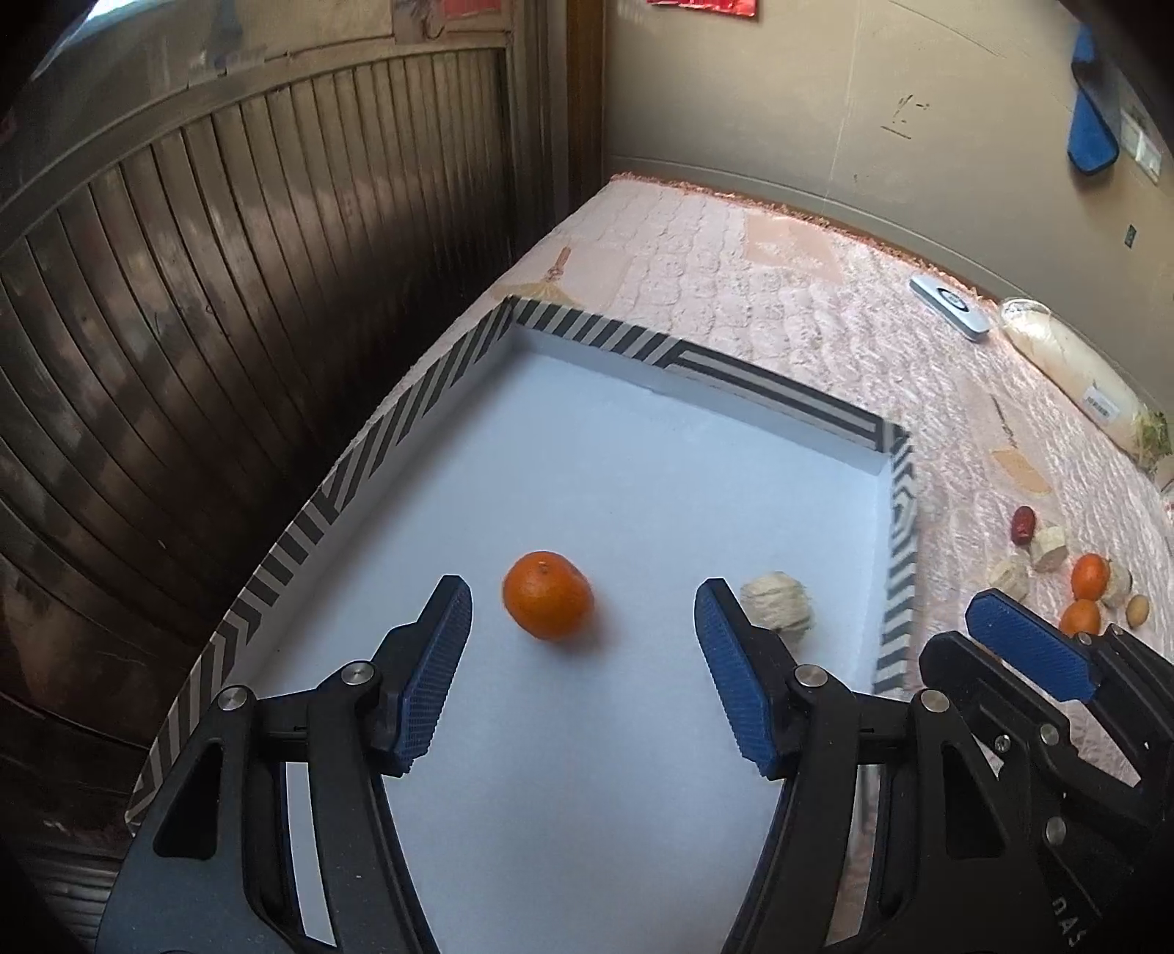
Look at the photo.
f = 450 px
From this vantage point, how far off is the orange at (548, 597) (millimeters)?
around 140 mm
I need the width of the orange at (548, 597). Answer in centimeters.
around 3.0 cm
